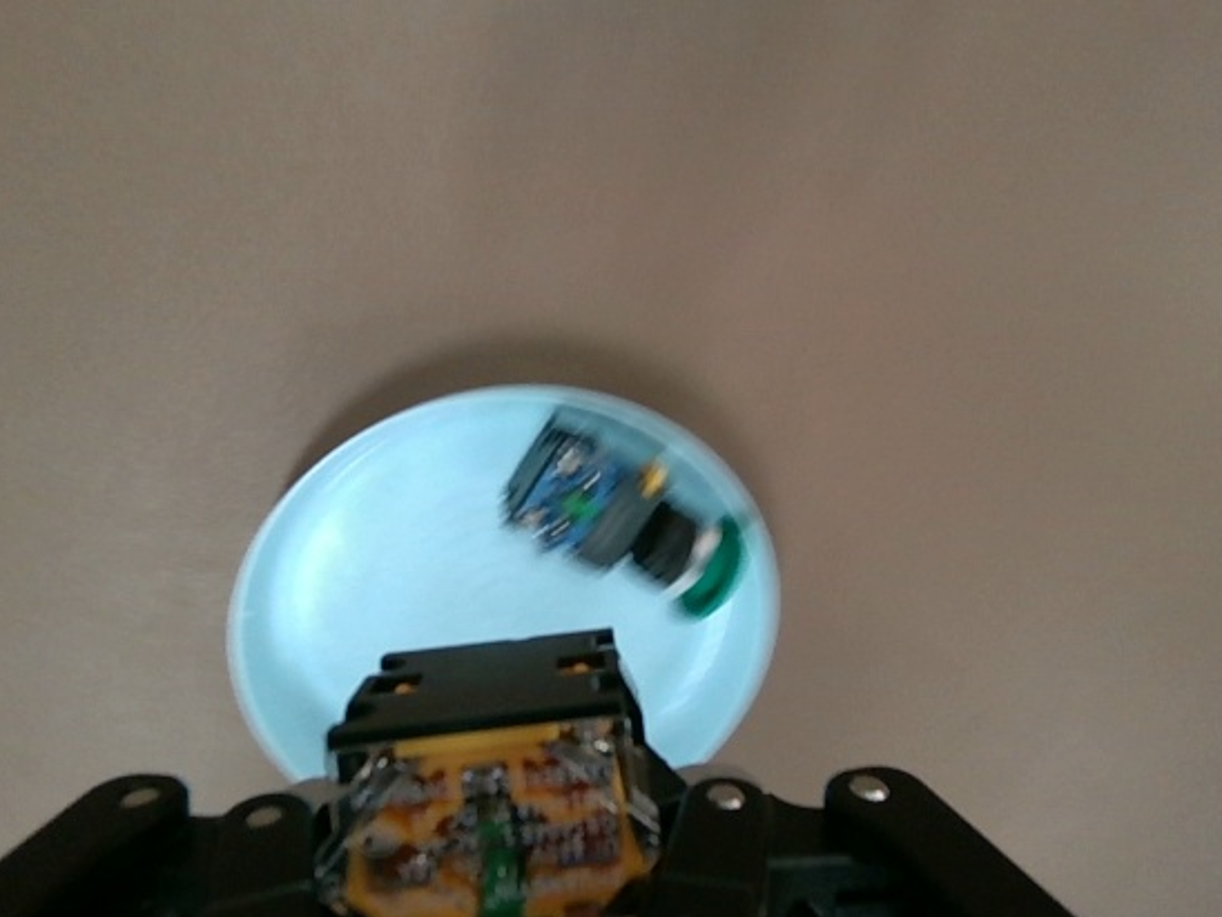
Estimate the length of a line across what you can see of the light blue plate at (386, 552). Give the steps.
True span ≈ 18.1 cm
Edges: (235, 587), (776, 571)
Apparent span = √((776 − 235)² + (587 − 571)²) = 541 px
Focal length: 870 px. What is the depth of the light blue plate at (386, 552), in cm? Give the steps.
Distance = focal length × true span / apparent span = 870 × 18.1 / 541 = 29.1 cm
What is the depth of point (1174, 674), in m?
0.38
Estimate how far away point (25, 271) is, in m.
0.25
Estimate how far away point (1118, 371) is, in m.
0.32
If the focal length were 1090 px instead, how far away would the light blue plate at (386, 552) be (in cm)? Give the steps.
Distance = focal length × true span / apparent span = 1090 × 18.1 / 541 = 36.5 cm
